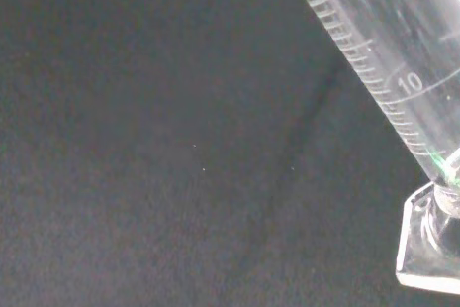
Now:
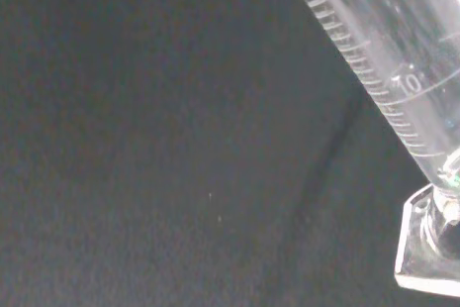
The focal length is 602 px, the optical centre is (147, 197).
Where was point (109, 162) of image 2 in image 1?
[89, 111]
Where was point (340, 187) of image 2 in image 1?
[327, 135]
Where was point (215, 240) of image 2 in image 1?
[198, 190]
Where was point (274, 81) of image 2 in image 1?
[263, 24]
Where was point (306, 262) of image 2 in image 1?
[289, 212]
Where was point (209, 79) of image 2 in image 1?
[194, 22]
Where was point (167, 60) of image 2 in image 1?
[150, 1]
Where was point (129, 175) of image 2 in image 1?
[110, 125]
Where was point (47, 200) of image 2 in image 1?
[25, 151]
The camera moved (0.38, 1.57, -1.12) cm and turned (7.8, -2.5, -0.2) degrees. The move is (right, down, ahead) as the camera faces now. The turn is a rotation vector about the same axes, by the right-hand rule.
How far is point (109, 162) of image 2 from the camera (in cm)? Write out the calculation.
In image 1: (89, 111)
Lens distortion: small
Corrected for the turn = (89, 111) rotated by (-7.8, 2.5, 0.2) degrees = (116, 194)
Disparity in y = 194 - 162 = 32 px
Pixels from centre = 194 - 197 = -3 px
Depth = (focal length * move down - pixels from centre * move ahead) / disparity = (602 * 1.57 - (-3) * (-1.12)) / 32 = (945.14 - 3.36) / 32 = 941.78 / 32 = 29.4 cm
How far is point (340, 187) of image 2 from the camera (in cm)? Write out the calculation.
In image 1: (327, 135)
Lens distortion: small
Corrected for the turn = (327, 135) rotated by (-7.8, 2.5, 0.2) degrees = (355, 218)
Disparity in y = 218 - 187 = 31 px
Pixels from centre = 218 - 197 = 21 px
Depth = (focal length * move down - pixels from centre * move ahead) / disparity = (602 * 1.57 - 21 * (-1.12)) / 31 = (945.14 - (-23.52)) / 31 = 968.66 / 31 = 31.2 cm
